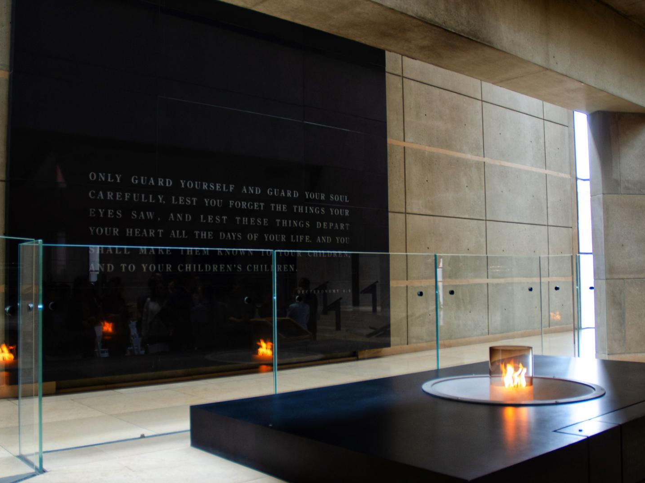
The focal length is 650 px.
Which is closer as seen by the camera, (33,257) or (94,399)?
(33,257)

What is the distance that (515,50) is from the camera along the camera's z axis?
757 cm

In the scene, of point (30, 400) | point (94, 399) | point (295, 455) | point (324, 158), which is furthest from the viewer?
point (324, 158)

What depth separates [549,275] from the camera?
10.1 metres

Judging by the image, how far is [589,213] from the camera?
16.7 meters

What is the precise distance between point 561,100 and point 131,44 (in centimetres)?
598

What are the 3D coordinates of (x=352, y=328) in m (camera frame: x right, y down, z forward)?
(0.36, 1.06, 7.92)

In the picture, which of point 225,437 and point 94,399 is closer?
point 225,437

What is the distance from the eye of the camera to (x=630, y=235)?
32.9 ft

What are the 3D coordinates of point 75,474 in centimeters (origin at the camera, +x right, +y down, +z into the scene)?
(-170, 161, 441)

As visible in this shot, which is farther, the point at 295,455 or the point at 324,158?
the point at 324,158

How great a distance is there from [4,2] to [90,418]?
4.77 m

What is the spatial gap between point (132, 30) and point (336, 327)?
4450mm

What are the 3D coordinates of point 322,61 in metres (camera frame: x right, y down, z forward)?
(0.00, -2.91, 10.50)

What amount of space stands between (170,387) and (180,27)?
15.8ft

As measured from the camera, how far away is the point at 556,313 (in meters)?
10.1

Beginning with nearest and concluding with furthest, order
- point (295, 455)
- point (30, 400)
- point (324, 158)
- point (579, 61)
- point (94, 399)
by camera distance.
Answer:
point (295, 455)
point (30, 400)
point (94, 399)
point (579, 61)
point (324, 158)

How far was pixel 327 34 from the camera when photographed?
34.5 ft

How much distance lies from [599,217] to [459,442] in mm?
7450

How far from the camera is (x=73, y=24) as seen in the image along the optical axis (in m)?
7.47

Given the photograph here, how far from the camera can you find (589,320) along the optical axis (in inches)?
410

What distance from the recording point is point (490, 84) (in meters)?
13.7

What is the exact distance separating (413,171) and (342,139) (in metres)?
1.88
